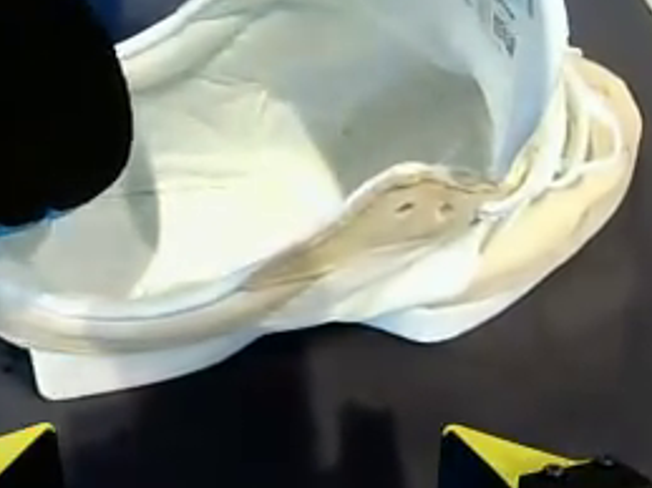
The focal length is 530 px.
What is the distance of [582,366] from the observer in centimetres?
22.9

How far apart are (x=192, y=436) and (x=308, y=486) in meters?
0.049

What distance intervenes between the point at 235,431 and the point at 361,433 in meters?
0.049

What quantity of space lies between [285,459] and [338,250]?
0.109 meters

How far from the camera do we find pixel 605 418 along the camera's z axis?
0.223 meters

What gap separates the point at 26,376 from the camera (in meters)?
0.182

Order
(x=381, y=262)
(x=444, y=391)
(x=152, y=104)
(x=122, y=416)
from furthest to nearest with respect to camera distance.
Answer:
(x=444, y=391) > (x=122, y=416) > (x=152, y=104) > (x=381, y=262)

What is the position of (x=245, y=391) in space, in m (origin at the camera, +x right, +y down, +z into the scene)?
(-0.030, 0.057, 0.198)

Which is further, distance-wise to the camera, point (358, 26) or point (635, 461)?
point (635, 461)

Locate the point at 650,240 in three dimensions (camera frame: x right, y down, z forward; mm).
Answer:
(185, -1, 262)

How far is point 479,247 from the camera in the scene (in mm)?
178

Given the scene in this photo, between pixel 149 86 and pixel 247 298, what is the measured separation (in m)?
0.076

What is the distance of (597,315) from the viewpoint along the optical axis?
0.239 meters

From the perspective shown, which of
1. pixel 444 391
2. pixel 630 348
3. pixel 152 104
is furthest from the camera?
pixel 630 348

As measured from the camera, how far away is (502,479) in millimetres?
84

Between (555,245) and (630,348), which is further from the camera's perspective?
(630,348)

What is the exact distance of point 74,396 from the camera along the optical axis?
18.1cm

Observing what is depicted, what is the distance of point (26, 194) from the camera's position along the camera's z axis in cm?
7.8

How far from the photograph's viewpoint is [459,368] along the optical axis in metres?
0.217

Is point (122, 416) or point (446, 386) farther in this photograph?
point (446, 386)

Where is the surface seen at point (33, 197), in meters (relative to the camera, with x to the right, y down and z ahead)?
(-0.049, -0.008, 0.080)

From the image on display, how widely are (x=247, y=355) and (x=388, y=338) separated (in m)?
0.058

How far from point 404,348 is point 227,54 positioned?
134 millimetres
